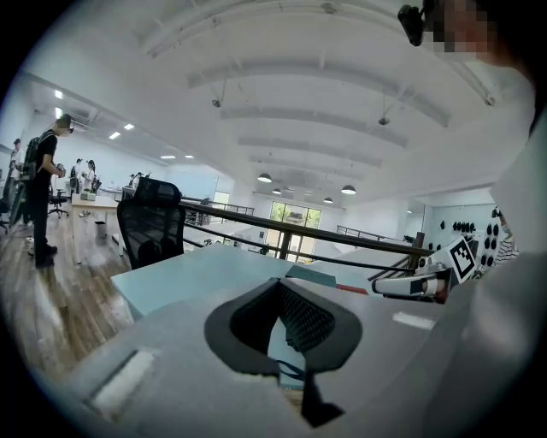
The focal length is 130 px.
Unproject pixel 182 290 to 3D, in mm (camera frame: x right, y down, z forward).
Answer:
(-344, 277, 377)

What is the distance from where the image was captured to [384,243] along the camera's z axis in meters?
0.937

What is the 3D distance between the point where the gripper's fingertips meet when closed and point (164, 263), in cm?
69.5

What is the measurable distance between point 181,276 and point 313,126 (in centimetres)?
417.8

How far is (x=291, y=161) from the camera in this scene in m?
5.141

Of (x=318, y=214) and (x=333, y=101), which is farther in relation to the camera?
(x=318, y=214)

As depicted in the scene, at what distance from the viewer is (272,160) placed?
527.5 cm

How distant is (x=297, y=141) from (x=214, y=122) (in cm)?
271.9

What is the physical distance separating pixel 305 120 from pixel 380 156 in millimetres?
2877

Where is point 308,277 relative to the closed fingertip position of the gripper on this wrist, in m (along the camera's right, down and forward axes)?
(0.150, 0.245, 0.466)

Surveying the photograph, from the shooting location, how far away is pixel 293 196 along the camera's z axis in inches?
257.05

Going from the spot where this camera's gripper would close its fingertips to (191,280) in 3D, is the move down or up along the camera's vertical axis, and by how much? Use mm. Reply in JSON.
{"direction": "down", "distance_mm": 220}

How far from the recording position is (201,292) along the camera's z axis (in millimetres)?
402

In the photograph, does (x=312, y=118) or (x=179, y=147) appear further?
(x=312, y=118)

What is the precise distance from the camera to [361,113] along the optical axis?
225.4 cm

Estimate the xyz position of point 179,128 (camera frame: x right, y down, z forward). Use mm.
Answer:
(-2193, -2001, 2224)

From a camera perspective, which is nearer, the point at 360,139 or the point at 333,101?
the point at 333,101

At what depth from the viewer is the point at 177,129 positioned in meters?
2.171

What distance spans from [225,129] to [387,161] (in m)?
5.722

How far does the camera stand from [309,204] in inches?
251.61

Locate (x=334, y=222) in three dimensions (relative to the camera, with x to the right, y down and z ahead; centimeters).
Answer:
(297.2, 35.9, 613.4)

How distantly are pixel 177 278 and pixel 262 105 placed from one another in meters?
3.905

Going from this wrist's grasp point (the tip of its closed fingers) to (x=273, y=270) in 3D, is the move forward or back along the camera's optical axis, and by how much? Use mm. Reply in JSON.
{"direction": "forward", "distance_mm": 630}

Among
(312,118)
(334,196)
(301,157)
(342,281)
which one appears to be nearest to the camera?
(342,281)

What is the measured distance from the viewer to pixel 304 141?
3.971 meters

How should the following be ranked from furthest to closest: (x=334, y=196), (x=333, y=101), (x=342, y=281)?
1. (x=334, y=196)
2. (x=333, y=101)
3. (x=342, y=281)

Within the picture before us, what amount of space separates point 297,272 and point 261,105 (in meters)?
3.860
